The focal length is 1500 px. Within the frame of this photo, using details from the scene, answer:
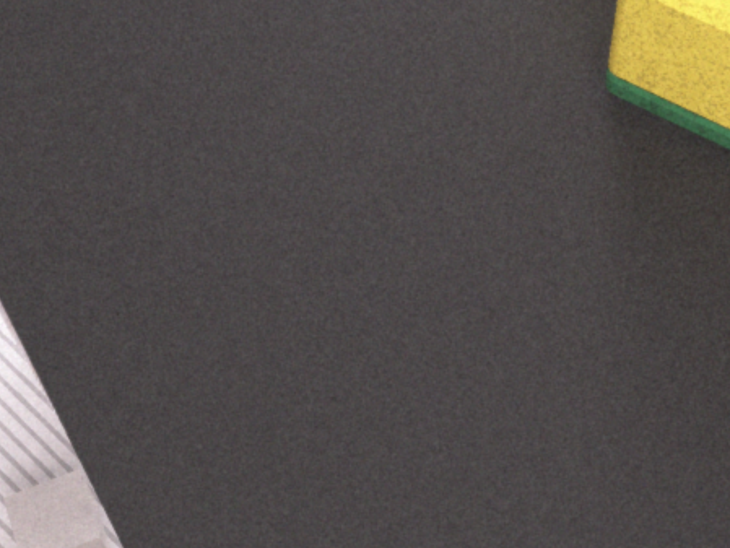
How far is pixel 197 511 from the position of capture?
0.958 feet

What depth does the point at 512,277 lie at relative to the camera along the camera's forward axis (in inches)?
12.33

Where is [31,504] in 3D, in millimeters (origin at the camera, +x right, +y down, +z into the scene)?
(-176, 122, 815)

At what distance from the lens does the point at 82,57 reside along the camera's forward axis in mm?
347

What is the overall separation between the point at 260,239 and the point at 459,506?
0.239 feet

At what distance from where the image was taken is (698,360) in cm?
30.2

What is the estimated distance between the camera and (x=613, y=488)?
289mm

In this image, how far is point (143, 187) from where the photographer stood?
32.9 centimetres

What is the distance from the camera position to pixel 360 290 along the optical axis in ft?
1.029

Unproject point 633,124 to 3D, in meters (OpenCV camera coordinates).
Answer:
(0.060, -0.033, 0.330)

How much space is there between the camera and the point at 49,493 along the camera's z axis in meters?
0.818

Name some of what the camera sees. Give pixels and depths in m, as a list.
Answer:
- block (59, 530): 0.807 m
